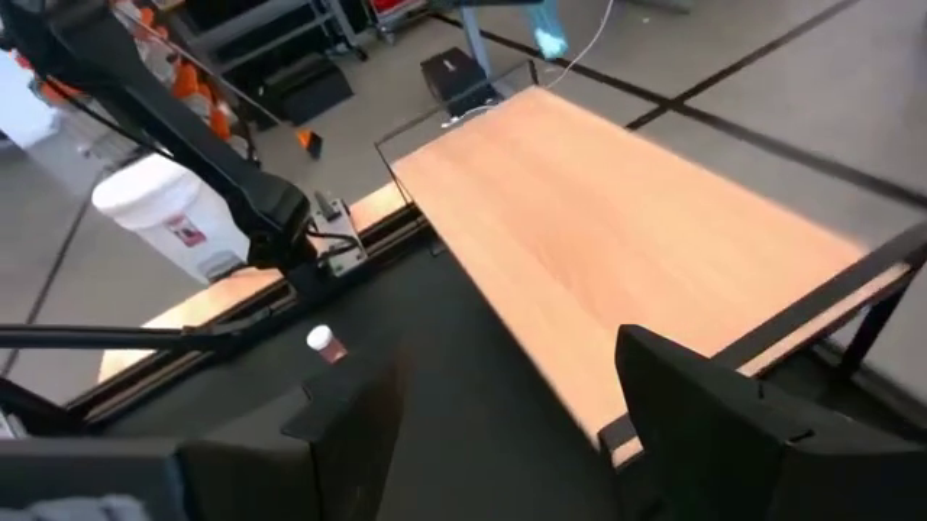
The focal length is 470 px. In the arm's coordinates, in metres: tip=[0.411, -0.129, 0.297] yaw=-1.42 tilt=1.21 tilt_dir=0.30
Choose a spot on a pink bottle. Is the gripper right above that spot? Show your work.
Pink bottle: pixel (323, 342)
Going straight down, the gripper lands: below the picture
Offset right in the picture ≈ -0.265 m
Offset up in the picture ≈ 0.240 m
Picture right, in the arm's axes = (cos(yaw), sin(yaw)) = (cos(-1.42), sin(-1.42)) = (0.150, -0.989)
Picture up, in the arm's axes = (-sin(yaw), cos(yaw)) = (0.989, 0.150)
Move = offset right × picture right + offset up × picture up = -0.265 × (0.150, -0.989) + 0.240 × (0.989, 0.150) = (0.198, 0.298) m
Goal = tip + move = (0.411, -0.129) + (0.198, 0.298) = (0.609, 0.169) m
Distance to move = √(0.198² + 0.298²) = 0.358 m
Lined up (within 0.02 m)? 0.358 ≥ 0.02, so no
